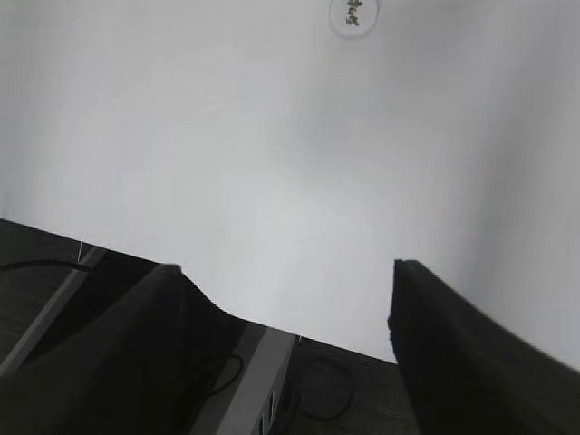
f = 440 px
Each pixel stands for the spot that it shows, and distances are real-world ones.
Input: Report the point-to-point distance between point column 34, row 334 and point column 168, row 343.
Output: Around 67.5 cm
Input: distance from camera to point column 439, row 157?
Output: Around 28.4 cm
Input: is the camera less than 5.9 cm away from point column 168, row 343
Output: No
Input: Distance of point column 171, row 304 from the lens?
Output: Around 10.8 cm
